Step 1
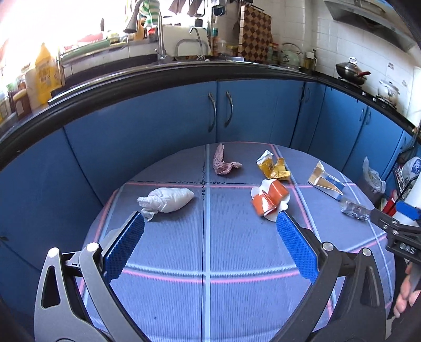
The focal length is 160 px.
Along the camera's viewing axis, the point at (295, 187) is 284 mm out.
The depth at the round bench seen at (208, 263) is 181 mm.
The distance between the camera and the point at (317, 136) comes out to 1150 mm.
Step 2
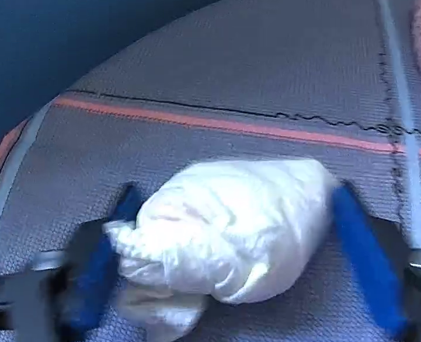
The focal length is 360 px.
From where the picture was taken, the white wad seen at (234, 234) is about 95 mm away.
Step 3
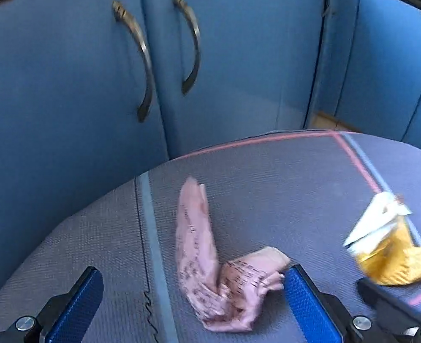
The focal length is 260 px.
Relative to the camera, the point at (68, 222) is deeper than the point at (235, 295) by 44 mm.
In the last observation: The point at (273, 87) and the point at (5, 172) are 501 mm apart.
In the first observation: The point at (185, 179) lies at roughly 297 mm from the camera.
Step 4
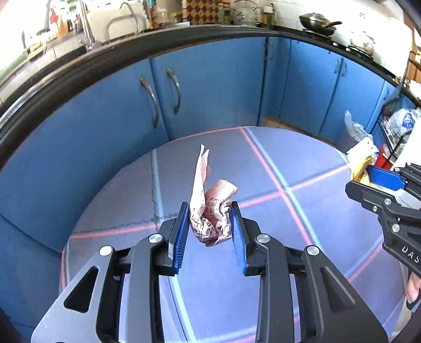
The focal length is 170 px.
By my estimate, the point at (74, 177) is 201 mm from the camera.
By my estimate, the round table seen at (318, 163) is 245 mm from the camera.
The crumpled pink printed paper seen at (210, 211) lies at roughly 104 mm from the camera.
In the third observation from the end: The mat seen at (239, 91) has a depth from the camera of 151 mm.
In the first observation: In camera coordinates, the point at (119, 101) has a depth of 250 mm.
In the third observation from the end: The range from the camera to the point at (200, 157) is 138 mm.
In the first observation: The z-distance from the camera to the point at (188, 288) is 154 mm.
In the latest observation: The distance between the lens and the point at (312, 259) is 58 mm.
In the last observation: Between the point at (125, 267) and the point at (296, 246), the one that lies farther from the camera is the point at (296, 246).
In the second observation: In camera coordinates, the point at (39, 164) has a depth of 139 mm.
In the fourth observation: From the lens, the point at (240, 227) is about 88 mm away.
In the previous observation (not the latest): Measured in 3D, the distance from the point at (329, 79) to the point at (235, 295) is 1291 mm.
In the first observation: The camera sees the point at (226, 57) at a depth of 767 mm.
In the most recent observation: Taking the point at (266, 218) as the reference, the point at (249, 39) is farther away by 299 mm.
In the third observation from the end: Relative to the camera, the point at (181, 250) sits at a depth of 92 mm.
